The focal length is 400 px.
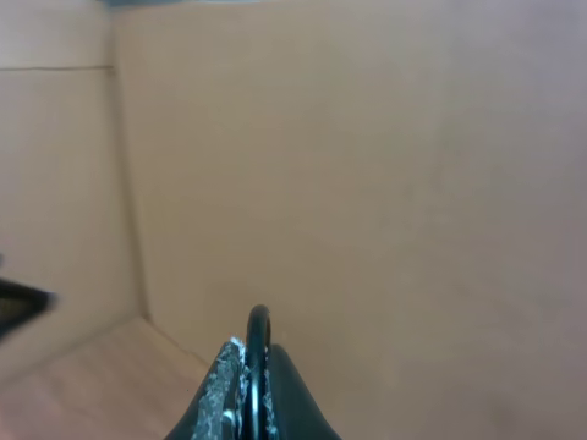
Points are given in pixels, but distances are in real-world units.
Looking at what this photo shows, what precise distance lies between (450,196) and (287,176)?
0.225 m

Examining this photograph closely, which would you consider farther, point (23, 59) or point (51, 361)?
point (51, 361)

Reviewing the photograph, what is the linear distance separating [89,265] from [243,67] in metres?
0.695

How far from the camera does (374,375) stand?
0.579 meters

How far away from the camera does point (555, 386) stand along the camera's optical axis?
424mm

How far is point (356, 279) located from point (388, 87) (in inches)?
9.86

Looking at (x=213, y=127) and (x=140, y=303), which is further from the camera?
(x=140, y=303)

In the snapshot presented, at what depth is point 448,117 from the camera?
41.0 cm

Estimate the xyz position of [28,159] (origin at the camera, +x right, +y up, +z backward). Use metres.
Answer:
(-0.564, 0.129, -0.799)

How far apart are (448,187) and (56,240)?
2.817ft

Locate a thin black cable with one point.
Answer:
(257, 330)

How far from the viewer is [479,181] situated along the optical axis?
0.409 meters

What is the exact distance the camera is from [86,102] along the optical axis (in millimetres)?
863

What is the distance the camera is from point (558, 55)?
1.117 ft

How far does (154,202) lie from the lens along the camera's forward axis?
0.840 metres

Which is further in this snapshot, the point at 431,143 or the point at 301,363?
the point at 301,363

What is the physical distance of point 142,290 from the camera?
1.014m

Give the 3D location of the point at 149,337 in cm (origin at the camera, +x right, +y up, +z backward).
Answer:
(-38.1, -31.3, -102.6)
